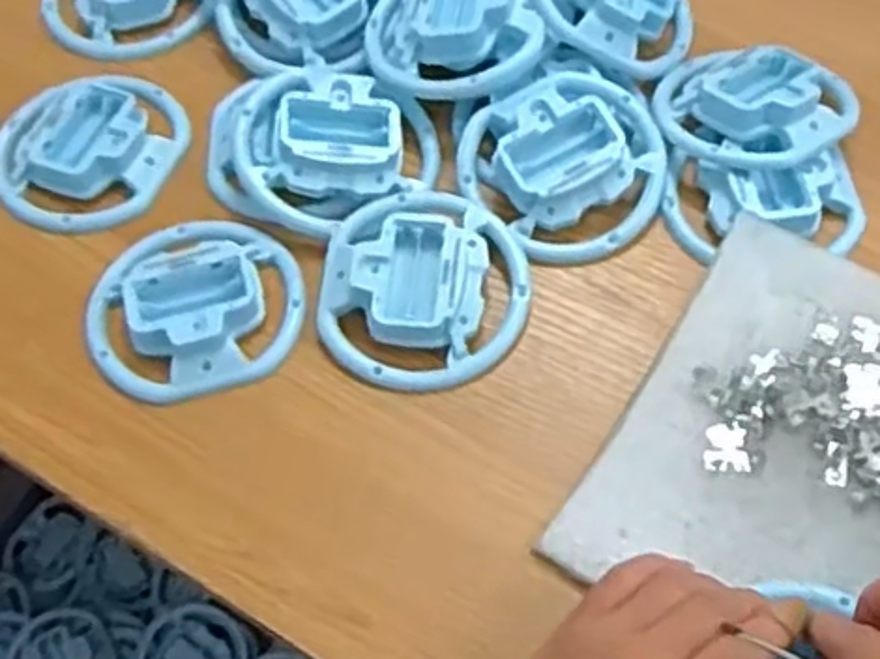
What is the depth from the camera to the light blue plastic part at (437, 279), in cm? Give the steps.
Edges: (319, 291), (532, 291)
True span parallel to the image plane ≈ 10.2 cm
Span in pixels = 532 - 319 = 213 px
Focal length ≈ 1080 px
Depth = focal length × true span / span in pixels = 1080 × 10.2 / 213 = 51.7 cm
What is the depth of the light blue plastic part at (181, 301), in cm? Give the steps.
Edges: (84, 312), (305, 312)
True span parallel to the image plane ≈ 10.7 cm
Span in pixels = 305 - 84 = 221 px
Depth = focal length × true span / span in pixels = 1080 × 10.7 / 221 = 52.3 cm
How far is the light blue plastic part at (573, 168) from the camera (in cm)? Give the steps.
Edges: (455, 168), (666, 168)
True span parallel to the image plane ≈ 10.7 cm
Span in pixels = 666 - 455 = 211 px
Depth = focal length × true span / span in pixels = 1080 × 10.7 / 211 = 54.8 cm
